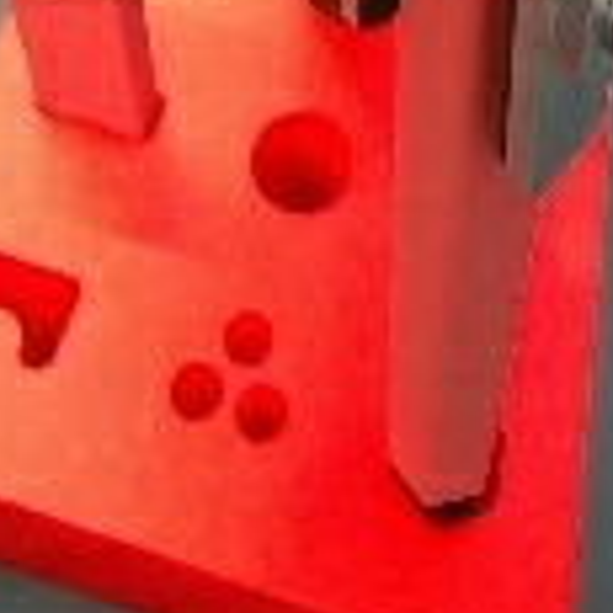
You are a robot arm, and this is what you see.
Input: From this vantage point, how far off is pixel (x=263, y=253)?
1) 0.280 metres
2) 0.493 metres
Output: 1
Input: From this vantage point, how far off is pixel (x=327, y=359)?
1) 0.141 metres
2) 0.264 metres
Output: 2
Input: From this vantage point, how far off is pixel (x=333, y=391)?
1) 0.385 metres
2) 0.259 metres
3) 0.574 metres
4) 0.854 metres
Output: 2
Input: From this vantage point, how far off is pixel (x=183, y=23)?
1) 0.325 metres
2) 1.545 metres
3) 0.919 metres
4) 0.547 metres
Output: 1
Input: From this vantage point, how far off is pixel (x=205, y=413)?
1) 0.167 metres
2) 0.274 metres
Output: 2
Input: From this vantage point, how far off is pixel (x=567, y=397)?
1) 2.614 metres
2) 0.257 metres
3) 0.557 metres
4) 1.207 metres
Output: 2
